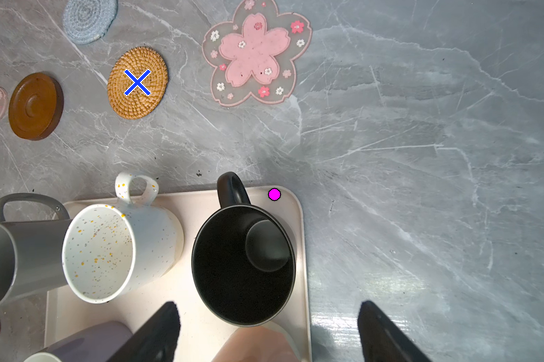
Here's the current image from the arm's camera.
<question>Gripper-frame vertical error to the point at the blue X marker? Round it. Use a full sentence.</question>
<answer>In tool coordinates, the vertical delta from the gripper's pointing axis to the point at the blue X marker is 6 centimetres up.</answer>
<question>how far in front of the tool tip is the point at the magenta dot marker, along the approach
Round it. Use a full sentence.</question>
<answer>In the gripper's forward direction, the gap from the tips to the point at the magenta dot marker measures 18 centimetres.</answer>
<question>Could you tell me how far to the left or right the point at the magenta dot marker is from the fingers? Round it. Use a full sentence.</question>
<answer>Measured sideways from the fingers, the position of the point at the magenta dot marker is 1 centimetre right.</answer>
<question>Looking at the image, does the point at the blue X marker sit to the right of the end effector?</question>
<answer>no</answer>
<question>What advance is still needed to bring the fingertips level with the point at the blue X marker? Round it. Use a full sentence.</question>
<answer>The approach depth from the fingertips to the point at the blue X marker is about 32 centimetres.</answer>
